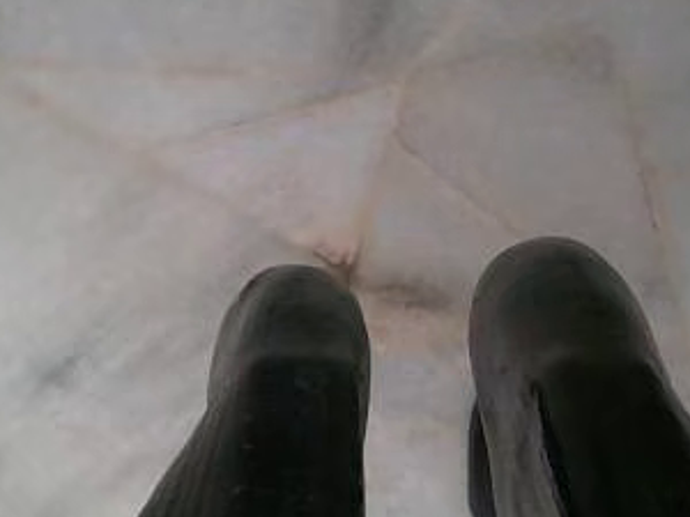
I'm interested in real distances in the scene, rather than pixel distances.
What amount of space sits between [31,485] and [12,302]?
136mm

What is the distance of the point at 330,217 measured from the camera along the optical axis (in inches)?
26.31

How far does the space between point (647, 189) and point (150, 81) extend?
1.182 feet

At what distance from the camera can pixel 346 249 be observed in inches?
26.30

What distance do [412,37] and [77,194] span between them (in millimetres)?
267

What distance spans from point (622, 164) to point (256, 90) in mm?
262

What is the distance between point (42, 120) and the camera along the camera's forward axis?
0.689 meters

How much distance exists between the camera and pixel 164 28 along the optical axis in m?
0.681

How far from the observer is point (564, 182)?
2.139 ft

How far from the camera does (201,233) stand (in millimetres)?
676

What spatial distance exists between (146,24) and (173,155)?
98mm

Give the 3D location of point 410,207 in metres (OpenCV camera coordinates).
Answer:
(0.047, -0.036, 0.665)

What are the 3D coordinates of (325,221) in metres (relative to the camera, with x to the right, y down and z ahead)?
(-0.013, -0.026, 0.668)

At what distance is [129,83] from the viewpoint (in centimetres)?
68.2

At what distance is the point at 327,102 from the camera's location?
0.668m

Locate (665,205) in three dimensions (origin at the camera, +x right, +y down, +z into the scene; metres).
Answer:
(0.222, -0.036, 0.645)

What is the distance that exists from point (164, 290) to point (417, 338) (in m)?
0.185

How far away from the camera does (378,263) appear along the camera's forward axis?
66.7 centimetres
